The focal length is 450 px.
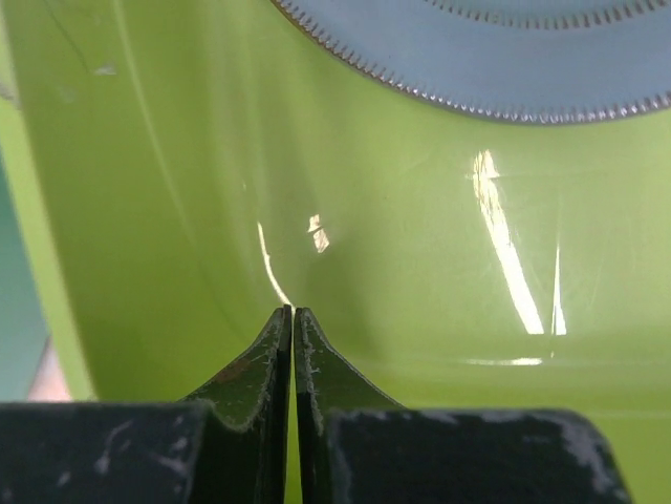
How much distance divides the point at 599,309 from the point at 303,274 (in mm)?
100

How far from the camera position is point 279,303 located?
167mm

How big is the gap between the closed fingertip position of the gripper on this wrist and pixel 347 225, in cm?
3.8

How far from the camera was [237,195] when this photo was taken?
0.160 meters

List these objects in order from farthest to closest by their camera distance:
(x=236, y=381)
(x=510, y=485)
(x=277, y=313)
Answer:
(x=277, y=313) > (x=236, y=381) > (x=510, y=485)

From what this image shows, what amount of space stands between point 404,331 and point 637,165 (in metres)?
0.091

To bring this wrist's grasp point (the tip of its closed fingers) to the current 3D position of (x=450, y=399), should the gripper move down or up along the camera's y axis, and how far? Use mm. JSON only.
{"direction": "down", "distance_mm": 31}

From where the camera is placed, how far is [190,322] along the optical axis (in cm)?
14.3

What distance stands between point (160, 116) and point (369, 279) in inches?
3.49

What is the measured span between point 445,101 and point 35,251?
0.407 ft

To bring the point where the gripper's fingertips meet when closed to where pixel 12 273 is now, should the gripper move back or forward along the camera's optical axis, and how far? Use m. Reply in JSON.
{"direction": "forward", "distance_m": 0.037}

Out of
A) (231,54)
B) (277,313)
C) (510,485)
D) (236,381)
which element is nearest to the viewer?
(510,485)

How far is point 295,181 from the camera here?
160 millimetres

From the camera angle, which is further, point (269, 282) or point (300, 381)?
point (269, 282)

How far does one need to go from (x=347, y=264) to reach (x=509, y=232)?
0.180 feet

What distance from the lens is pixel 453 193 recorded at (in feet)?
0.507

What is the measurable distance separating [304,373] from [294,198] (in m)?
0.082

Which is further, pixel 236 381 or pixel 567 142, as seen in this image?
pixel 567 142

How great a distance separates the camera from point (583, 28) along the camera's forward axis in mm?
139

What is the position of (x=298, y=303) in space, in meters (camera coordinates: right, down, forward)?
(-0.014, 0.019, 0.166)

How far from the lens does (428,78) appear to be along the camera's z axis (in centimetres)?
14.5

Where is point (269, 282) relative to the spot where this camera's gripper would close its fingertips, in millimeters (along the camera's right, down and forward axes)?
(-10, -10, 17)

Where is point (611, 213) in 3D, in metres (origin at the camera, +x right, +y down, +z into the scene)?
(0.088, -0.012, 0.150)

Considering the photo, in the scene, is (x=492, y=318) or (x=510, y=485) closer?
(x=510, y=485)

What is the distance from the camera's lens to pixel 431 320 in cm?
16.2

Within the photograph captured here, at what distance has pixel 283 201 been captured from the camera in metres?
0.161

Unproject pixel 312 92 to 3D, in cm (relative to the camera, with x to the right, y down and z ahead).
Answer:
(-0.8, -5.4, 15.4)
